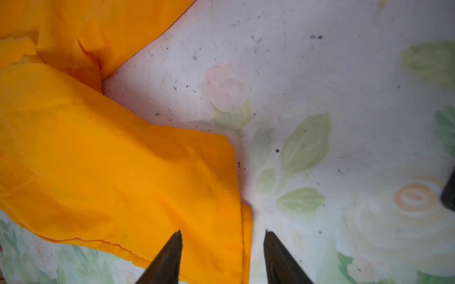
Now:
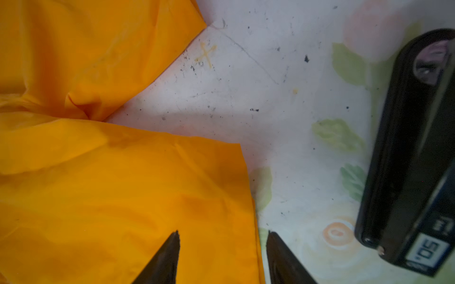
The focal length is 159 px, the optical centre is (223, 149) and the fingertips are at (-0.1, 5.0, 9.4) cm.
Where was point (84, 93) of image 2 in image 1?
[94, 35]
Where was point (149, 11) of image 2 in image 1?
out of view
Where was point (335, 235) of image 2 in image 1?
[411, 199]
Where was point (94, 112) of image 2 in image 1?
[107, 61]
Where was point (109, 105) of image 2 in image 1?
[123, 53]
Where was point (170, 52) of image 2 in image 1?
out of view
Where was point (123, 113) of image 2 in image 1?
[147, 55]
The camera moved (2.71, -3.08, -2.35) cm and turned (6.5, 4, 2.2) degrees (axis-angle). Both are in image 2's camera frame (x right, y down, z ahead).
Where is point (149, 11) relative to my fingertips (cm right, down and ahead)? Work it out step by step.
In image 1: out of view, so can't triangulate
Depth: about 16.3 cm
Right of the camera: about -7.5 cm
Down from the camera: about -13.3 cm
Offset = (right, down, depth) - fingertips = (-7.5, -13.3, 16.3) - (-0.1, 5.0, 9.4) = (-7.4, -18.3, 6.9) cm
Is that point where the fingertips would close? no
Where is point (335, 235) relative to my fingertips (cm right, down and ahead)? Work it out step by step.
In image 1: (411, 199)
Lens distortion: small
Corrected for the turn = (411, 199) rotated by (-6.5, -4, -2.2) degrees = (395, 208)
Parallax in x = 395 - 335 = 60 px
Pixels from centre = 395 - 223 = 172 px
Depth = (focal length * move right - pixels from centre * move ahead) / parallax = (159 * 2.71 - 172 * (-2.35)) / 60 = (430.89 - (-404.2)) / 60 = 835.09 / 60 = 13.9 cm
Right of the camera: about 9.9 cm
Down from the camera: about 7.0 cm
Offset = (right, down, depth) - fingertips = (9.9, 7.0, 13.9) - (-0.1, 5.0, 9.4) = (10.0, 2.0, 4.5) cm
Is that point where the fingertips would close? no
